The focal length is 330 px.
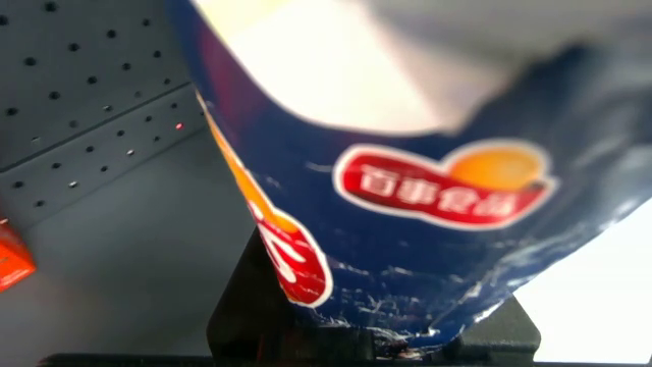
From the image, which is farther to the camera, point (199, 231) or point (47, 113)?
point (199, 231)

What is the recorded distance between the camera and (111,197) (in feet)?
0.92

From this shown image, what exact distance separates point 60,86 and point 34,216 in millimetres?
107

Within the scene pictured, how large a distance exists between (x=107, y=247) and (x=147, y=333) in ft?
0.25

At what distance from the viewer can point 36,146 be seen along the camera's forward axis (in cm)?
22.7

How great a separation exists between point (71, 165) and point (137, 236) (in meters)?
0.07

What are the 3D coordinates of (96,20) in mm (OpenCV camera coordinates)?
(-146, -106, 212)

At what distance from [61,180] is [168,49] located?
0.13 metres

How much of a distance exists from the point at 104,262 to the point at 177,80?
6.13 inches

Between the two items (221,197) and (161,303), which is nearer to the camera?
(161,303)

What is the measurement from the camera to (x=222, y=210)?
28.7cm

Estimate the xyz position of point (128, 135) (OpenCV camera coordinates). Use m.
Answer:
(-0.163, -0.043, 0.277)

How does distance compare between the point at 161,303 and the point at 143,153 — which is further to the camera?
the point at 143,153

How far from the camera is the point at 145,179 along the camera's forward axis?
0.969 feet

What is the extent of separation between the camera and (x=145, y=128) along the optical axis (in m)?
0.29

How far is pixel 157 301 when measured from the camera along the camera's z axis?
0.775ft

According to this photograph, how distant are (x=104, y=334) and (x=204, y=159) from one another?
0.16 meters

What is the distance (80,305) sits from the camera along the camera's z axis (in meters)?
0.23

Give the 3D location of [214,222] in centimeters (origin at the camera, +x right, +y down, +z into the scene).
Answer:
(-9.3, 3.0, 28.0)

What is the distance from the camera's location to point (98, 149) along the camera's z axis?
10.34 inches

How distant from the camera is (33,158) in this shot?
229mm
